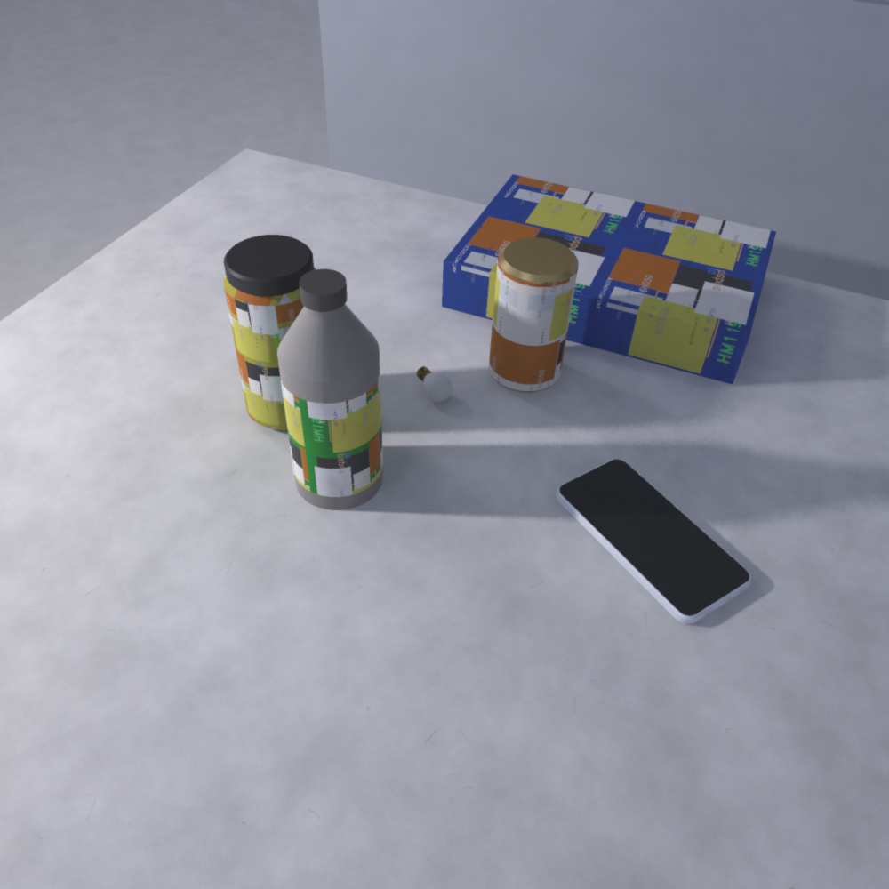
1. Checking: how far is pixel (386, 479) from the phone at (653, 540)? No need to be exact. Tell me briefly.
Around 21 centimetres, point to point.
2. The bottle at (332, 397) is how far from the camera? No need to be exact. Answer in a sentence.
It's about 55 centimetres away.
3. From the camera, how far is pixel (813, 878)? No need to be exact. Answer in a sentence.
It's about 45 centimetres away.
